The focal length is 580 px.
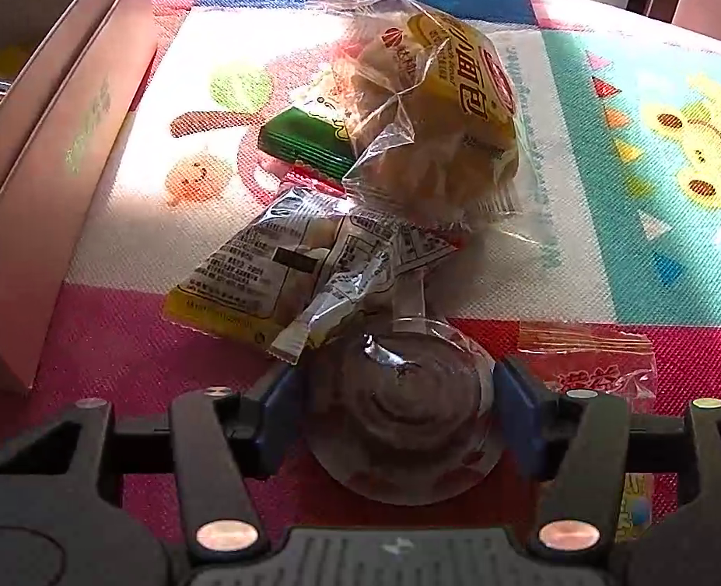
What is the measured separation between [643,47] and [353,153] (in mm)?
208

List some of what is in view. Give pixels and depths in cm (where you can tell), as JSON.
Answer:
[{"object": "long cereal bar wrapper", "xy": [597, 369], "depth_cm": 16.2}, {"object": "cardboard box", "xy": [2, 201], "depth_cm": 14.6}, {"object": "flat yellow-edged snack packet", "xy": [306, 268], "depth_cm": 17.4}, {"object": "green packet", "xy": [306, 135], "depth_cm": 22.1}, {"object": "small clear plastic cup", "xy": [403, 423]}]

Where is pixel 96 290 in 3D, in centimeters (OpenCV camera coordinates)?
(-9.3, 0.1, 19.0)

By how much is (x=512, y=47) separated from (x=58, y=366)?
263 millimetres

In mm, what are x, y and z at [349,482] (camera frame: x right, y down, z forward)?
(-3, 53, 156)

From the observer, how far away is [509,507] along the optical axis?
15.3 cm

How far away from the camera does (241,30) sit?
28.5cm

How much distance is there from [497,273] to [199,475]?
0.486 ft

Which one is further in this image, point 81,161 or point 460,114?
point 81,161

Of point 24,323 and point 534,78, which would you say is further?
point 534,78

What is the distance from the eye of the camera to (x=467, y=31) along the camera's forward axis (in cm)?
19.0

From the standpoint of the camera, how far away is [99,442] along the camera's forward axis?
0.079 meters

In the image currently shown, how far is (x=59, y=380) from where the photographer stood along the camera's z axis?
0.556ft

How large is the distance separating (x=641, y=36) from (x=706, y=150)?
0.331 ft

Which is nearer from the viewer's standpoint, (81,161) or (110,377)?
(110,377)

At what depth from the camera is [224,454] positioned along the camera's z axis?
7.9 cm

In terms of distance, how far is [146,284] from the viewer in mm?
193

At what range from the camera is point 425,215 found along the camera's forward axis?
177mm
